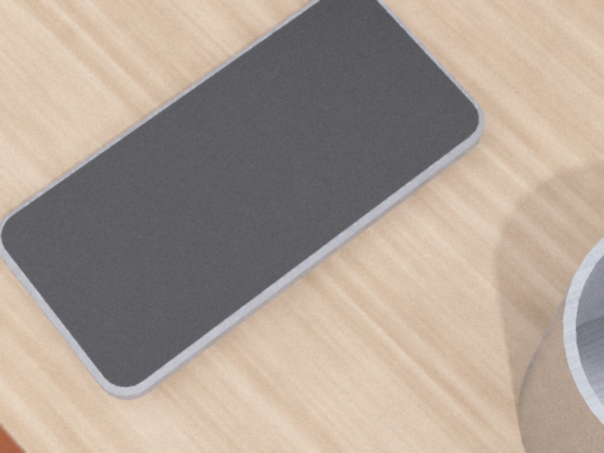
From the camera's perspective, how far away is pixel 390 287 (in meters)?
0.45

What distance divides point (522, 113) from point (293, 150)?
0.07m

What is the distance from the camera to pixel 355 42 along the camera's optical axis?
1.536ft

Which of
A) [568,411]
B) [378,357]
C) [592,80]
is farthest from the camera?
[592,80]

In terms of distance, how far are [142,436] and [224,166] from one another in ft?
0.28

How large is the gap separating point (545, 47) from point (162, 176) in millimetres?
128

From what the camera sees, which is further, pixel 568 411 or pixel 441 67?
pixel 441 67

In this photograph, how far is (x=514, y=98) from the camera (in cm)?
47.0

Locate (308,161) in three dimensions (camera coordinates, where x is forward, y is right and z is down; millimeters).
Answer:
(453, 2, -19)

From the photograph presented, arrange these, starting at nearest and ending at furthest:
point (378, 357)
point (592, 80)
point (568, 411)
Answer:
point (568, 411), point (378, 357), point (592, 80)

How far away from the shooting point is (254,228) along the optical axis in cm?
44.5

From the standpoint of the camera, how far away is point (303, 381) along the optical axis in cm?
43.7

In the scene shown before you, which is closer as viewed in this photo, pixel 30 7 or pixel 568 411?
pixel 568 411

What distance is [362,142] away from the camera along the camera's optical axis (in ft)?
1.50

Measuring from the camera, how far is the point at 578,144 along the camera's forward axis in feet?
1.52

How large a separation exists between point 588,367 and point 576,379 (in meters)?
0.08

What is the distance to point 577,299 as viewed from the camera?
1.189 ft

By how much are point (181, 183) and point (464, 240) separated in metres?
0.09

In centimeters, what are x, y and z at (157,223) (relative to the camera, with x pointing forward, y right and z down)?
(44.6, -4.3, -0.1)

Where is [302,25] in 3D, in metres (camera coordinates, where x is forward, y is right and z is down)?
(0.470, 0.000, -0.063)

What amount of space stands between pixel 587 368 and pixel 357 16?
130 millimetres

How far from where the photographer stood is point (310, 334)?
44.2cm
